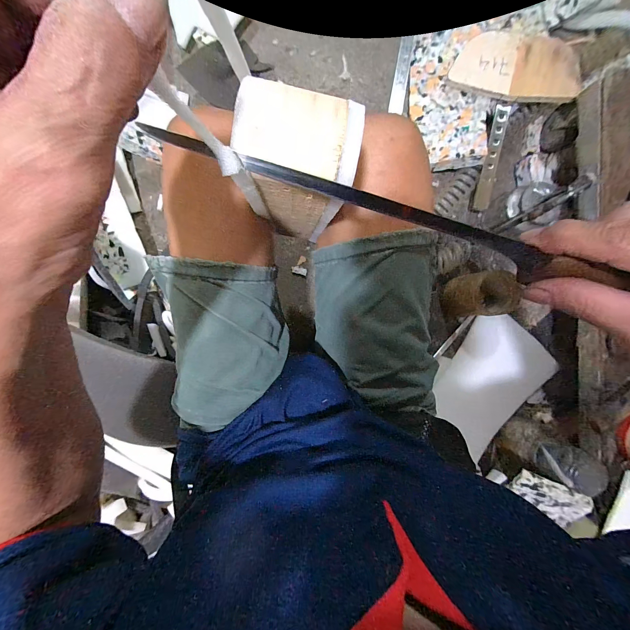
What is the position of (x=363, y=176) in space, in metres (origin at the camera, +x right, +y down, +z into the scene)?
(0.044, -0.125, 0.255)

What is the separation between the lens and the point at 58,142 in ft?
0.240

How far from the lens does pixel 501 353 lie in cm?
67.4

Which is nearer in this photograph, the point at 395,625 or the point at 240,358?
the point at 395,625

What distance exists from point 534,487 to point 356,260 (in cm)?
59.0

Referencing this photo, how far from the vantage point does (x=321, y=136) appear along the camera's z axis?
0.149 meters

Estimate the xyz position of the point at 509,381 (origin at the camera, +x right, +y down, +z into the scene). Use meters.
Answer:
(0.472, 0.161, 0.683)

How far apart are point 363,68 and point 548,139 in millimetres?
467

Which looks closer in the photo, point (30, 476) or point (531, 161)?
point (30, 476)

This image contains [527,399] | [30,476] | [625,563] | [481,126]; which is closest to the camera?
[30,476]

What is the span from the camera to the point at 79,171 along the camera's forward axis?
0.077 meters

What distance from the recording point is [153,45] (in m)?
0.085

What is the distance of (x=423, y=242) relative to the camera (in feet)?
0.907

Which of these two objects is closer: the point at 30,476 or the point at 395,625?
the point at 395,625

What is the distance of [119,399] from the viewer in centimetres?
39.5

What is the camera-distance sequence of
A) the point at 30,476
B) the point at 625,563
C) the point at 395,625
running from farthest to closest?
the point at 625,563, the point at 30,476, the point at 395,625

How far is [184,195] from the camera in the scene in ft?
0.822

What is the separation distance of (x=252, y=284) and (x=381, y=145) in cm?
17.5

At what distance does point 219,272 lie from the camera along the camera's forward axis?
0.875ft

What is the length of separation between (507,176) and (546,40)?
25.4 cm

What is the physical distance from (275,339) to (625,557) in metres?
0.401

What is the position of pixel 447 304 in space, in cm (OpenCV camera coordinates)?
(31.7, -2.4, 67.2)

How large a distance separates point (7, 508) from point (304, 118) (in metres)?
0.273
